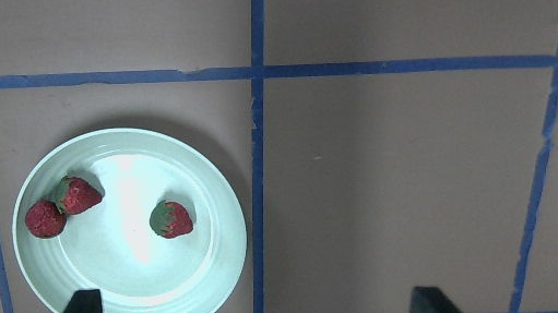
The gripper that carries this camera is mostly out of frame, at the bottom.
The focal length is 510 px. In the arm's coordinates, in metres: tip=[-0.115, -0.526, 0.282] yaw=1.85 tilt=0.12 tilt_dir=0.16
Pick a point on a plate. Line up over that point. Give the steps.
Plate: pixel (162, 285)
Going straight down, the gripper lands at: (243, 117)
Gap right in the image ≈ -0.075 m
Gap up in the image ≈ -0.153 m
Image right, in the arm's axes = (cos(yaw), sin(yaw)) = (cos(1.85), sin(1.85)) = (-0.276, 0.961)
Image up, in the arm's axes = (-sin(yaw), cos(yaw)) = (-0.961, -0.276)
Move = gap right * image right + gap up * image up = -0.075 * (-0.276, 0.961) + (-0.153) * (-0.961, -0.276) = (0.168, -0.030) m
New position = tip + move = (-0.115, -0.526) + (0.168, -0.030) = (0.053, -0.556) m
Length of the move = sqrt(0.168^2 + (-0.030)^2) = 0.171 m
Lined up to begin with (within 0.02 m)? 0.171 >= 0.02, so no
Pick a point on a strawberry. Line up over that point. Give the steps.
Strawberry: pixel (169, 219)
Going straight down, the gripper lands at: (243, 117)
Gap right in the image ≈ -0.060 m
Gap up in the image ≈ -0.076 m
Image right, in the arm's axes = (cos(yaw), sin(yaw)) = (cos(1.85), sin(1.85)) = (-0.276, 0.961)
Image up, in the arm's axes = (-sin(yaw), cos(yaw)) = (-0.961, -0.276)
Move = gap right * image right + gap up * image up = -0.060 * (-0.276, 0.961) + (-0.076) * (-0.961, -0.276) = (0.090, -0.037) m
New position = tip + move = (-0.115, -0.526) + (0.090, -0.037) = (-0.025, -0.563) m
Length of the move = sqrt(0.090^2 + (-0.037)^2) = 0.097 m
Lined up to begin with (within 0.02 m)? 0.097 >= 0.02, so no
